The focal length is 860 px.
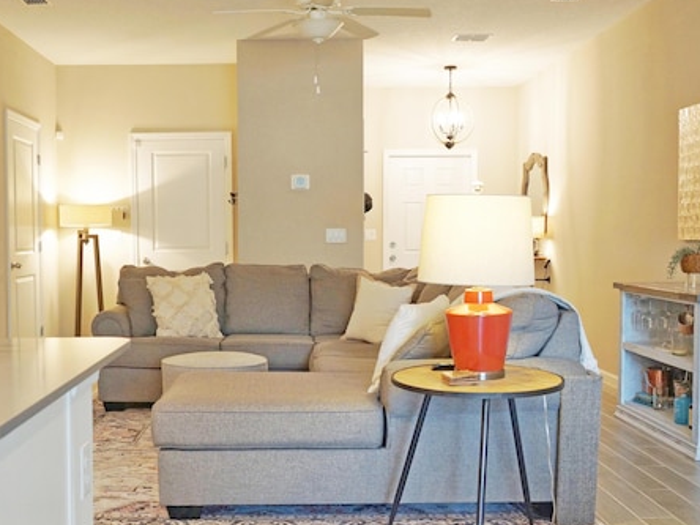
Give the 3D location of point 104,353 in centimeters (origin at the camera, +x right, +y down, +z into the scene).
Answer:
(-53, 20, 185)

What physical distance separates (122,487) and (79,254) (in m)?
4.32

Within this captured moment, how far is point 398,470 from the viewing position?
11.0 feet

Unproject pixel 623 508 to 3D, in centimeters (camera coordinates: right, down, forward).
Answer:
(112, 101, 356)

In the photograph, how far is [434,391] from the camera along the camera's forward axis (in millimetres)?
2786

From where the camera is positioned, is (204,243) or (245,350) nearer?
(245,350)

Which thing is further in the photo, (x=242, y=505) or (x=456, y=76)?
(x=456, y=76)

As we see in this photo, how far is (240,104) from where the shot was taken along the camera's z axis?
703 cm

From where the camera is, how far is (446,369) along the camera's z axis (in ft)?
10.4

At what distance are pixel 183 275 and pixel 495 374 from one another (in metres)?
3.43

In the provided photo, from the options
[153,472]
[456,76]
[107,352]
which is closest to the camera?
[107,352]

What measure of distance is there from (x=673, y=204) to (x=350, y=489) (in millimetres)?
3130

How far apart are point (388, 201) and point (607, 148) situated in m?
3.03

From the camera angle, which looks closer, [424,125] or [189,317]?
[189,317]

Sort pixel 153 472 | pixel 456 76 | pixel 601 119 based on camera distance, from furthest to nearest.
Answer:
pixel 456 76, pixel 601 119, pixel 153 472

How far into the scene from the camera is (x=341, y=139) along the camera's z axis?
7.06 m

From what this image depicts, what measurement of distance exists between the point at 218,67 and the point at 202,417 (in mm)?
5161

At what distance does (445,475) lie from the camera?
337 cm

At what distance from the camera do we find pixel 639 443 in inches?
184

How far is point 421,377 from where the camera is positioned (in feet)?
9.84

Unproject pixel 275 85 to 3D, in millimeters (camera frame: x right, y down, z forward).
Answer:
(-613, -1440, 7035)

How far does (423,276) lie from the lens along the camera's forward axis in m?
2.95

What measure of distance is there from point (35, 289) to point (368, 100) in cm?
398
